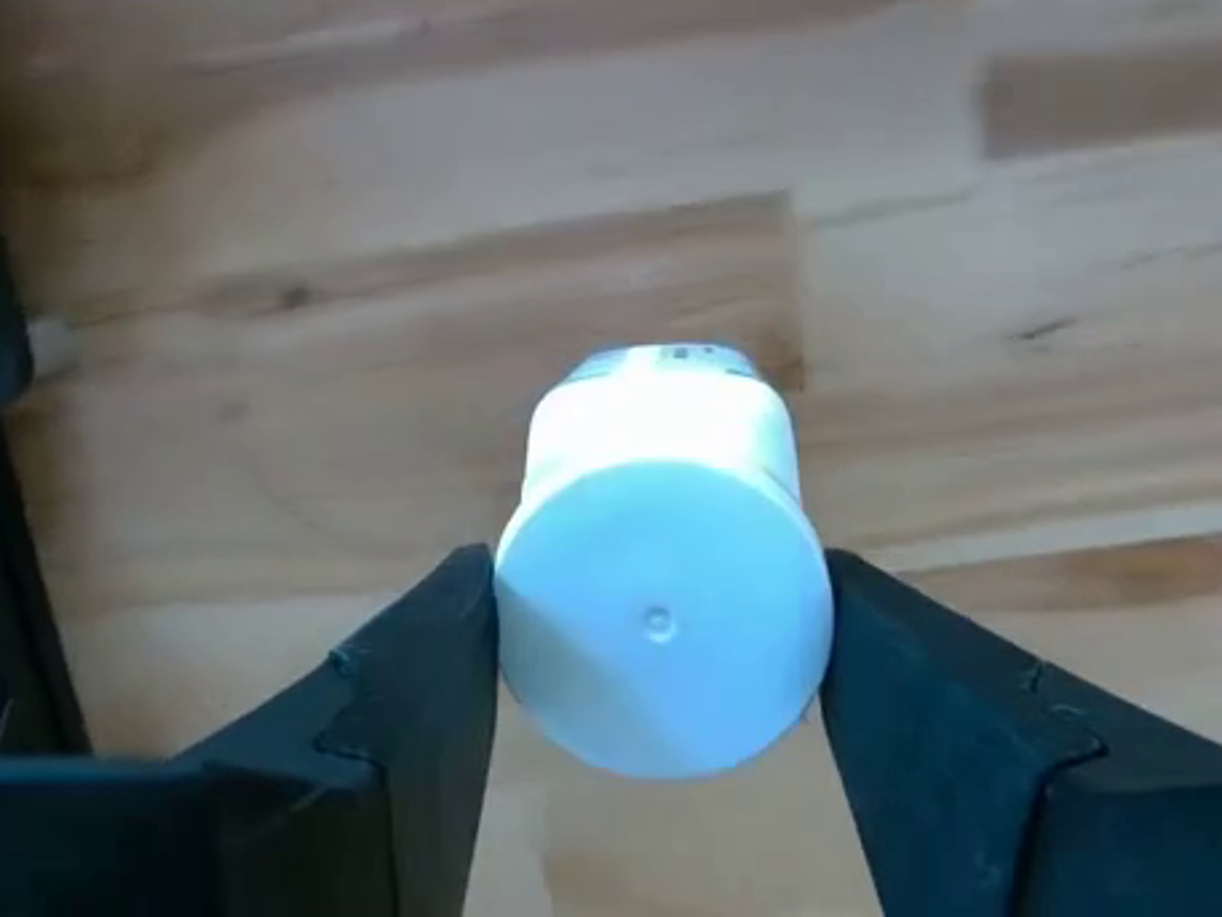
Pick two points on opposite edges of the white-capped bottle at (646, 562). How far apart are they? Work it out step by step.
Physical size ≈ 3.6 cm
Opposite edges: (494, 572), (823, 551)
Apparent size = √((823 − 494)² + (572 − 551)²) = 330 px
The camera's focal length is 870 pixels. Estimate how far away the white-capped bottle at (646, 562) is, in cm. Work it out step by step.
Distance from the camera = focal length × physical size / apparent size = 870 × 3.6 / 330 = 9.5 cm
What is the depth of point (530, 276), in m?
0.191
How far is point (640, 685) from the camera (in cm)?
9.9
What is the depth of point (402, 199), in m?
0.188
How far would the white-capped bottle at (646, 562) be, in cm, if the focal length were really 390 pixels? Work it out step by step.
Distance from the camera = focal length × physical size / apparent size = 390 × 3.6 / 330 = 4.3 cm
